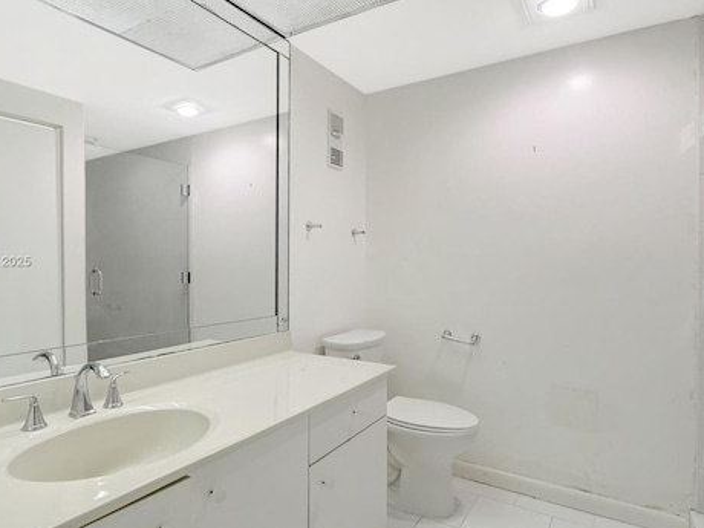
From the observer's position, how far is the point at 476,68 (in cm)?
237

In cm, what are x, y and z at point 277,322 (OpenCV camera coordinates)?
(-36, 27, 198)

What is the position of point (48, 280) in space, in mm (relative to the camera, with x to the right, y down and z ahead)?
(-864, 48, 1151)

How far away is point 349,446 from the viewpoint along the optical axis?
1453 millimetres

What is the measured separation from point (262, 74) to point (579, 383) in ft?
6.97

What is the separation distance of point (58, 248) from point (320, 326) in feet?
4.43

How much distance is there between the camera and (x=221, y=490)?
963 mm

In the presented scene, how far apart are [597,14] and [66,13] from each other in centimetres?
204

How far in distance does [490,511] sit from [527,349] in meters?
0.81

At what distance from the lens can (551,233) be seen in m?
2.22

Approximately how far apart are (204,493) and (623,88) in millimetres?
2362

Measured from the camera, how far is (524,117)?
7.44 ft

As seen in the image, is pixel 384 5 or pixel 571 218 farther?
pixel 571 218

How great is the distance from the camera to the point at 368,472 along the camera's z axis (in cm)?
156

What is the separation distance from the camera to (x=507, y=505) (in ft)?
7.10

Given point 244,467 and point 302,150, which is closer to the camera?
point 244,467

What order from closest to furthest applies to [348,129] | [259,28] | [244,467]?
[244,467], [259,28], [348,129]

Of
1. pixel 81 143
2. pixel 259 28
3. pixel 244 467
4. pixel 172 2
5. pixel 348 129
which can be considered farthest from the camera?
pixel 348 129

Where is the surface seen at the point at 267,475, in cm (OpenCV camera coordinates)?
(-23, 55, 110)

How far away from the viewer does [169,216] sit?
5.02 feet

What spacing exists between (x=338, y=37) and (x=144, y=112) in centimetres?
101

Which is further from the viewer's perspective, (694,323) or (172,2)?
(694,323)

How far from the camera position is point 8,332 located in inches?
42.1
